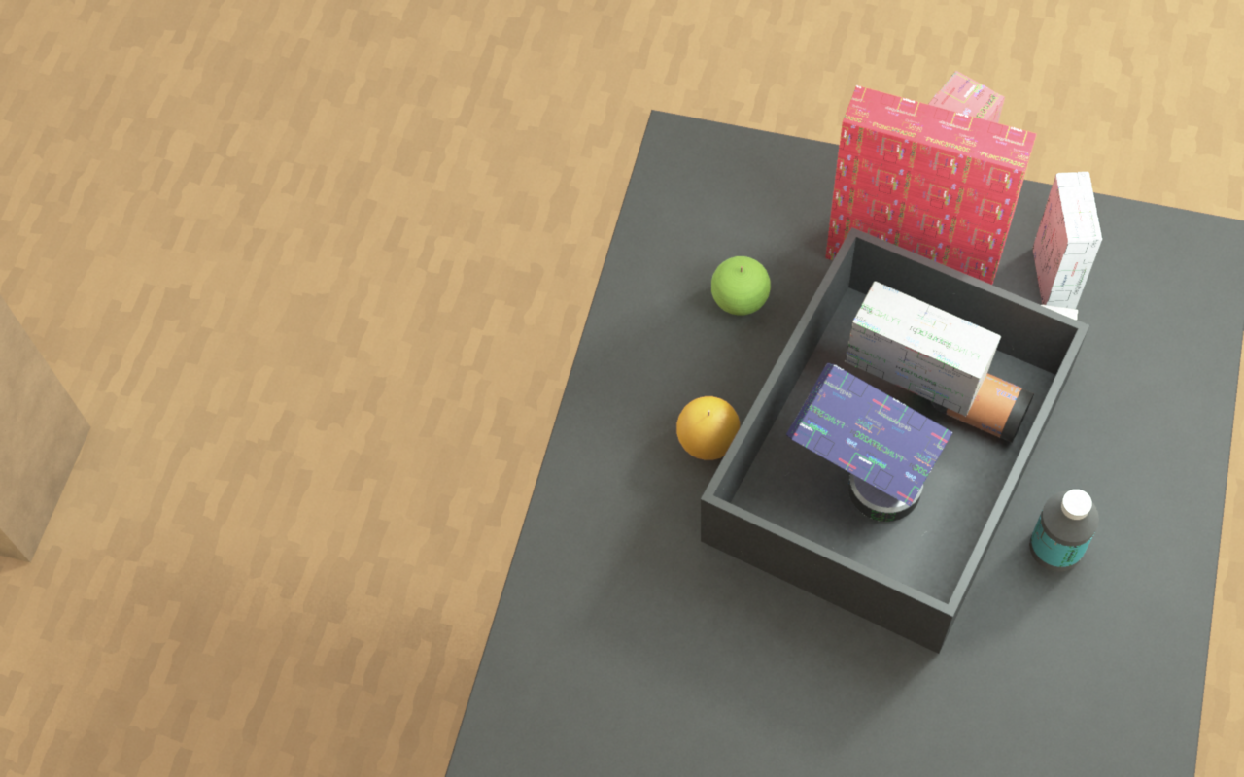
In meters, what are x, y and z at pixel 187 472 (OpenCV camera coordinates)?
(-0.741, 0.143, 2.965)

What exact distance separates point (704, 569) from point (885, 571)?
209mm

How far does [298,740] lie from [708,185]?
113.2 cm

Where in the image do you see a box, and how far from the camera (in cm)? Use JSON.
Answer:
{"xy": [1066, 240], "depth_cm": 202.0}

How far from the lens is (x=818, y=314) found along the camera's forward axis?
2063 mm

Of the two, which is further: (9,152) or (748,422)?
(9,152)

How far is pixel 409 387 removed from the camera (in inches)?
119.17

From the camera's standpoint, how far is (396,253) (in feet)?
10.359

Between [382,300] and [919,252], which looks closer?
[919,252]

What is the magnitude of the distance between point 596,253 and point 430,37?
600 millimetres

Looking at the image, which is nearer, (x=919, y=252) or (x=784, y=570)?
(x=784, y=570)

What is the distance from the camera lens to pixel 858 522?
2.030 metres

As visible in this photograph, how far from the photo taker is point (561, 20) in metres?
3.395

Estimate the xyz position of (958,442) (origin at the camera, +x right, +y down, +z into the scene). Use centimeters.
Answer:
(40.1, 6.4, 207.4)

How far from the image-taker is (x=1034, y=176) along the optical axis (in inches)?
125.36

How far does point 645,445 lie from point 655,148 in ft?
1.430

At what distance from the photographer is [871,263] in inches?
83.02

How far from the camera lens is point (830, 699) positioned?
76.18 inches
